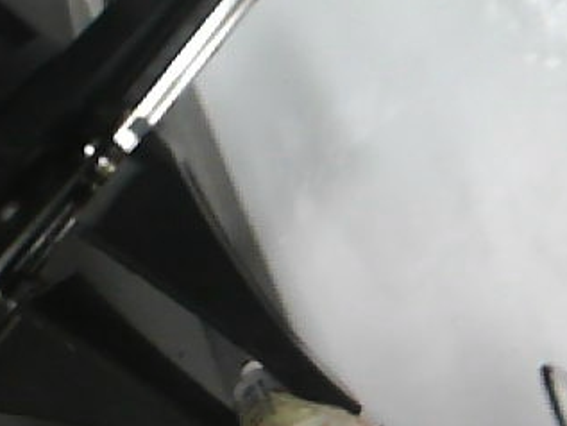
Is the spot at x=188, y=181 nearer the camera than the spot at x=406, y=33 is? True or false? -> True
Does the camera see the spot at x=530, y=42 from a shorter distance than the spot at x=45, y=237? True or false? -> False
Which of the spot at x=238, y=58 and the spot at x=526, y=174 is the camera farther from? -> The spot at x=238, y=58
